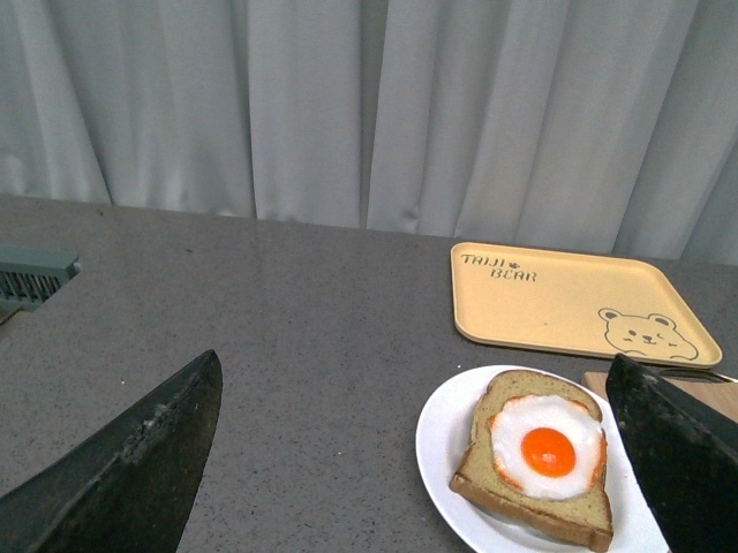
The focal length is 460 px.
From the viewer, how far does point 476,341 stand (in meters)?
0.54

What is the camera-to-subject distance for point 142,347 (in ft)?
1.63

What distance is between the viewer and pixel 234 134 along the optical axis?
0.70 m

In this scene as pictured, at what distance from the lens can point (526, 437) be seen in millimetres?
357

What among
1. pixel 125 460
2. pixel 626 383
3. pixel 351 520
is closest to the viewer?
pixel 125 460

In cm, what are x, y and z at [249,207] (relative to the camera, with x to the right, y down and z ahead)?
(-19.9, -12.6, 77.1)

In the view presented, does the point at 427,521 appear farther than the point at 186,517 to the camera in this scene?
Yes

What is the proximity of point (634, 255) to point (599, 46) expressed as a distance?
1.121ft

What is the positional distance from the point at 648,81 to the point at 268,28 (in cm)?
50.4

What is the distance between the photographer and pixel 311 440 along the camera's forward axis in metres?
0.41

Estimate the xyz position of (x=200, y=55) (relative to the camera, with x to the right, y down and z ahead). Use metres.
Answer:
(-0.233, -0.315, 0.632)

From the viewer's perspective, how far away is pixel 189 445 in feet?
0.27

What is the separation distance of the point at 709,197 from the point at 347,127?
557 mm

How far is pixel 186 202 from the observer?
769 millimetres

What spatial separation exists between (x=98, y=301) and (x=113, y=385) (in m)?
0.16

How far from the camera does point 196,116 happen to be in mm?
681

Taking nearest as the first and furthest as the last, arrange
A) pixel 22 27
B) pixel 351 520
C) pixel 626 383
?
pixel 626 383 → pixel 351 520 → pixel 22 27

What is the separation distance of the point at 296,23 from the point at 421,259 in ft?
1.18

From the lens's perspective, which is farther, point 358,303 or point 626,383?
point 358,303

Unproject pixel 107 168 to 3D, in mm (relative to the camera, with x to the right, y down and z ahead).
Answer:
(-433, -190, 758)

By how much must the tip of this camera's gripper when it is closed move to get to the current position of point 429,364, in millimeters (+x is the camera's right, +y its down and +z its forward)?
(56, 70, 398)

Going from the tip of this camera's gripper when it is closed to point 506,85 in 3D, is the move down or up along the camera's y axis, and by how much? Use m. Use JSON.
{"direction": "up", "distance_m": 0.280}

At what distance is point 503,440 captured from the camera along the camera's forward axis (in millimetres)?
353

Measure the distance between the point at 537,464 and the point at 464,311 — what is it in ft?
0.85

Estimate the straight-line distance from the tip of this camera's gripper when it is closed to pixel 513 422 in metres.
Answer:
0.29

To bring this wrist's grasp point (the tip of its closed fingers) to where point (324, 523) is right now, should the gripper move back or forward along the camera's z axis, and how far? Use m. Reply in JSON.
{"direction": "forward", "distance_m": 0.243}

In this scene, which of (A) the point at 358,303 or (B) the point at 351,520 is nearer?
(B) the point at 351,520
